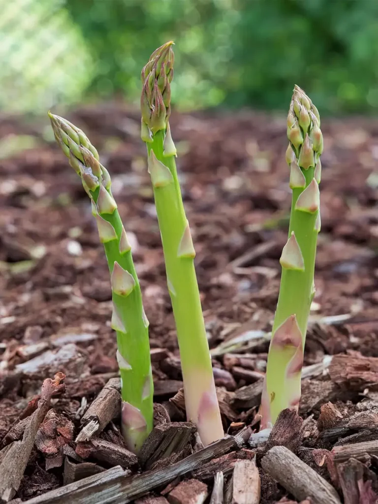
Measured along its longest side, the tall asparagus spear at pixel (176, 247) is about 17.9 centimeters.
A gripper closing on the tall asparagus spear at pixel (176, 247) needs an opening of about 1.3 centimeters.
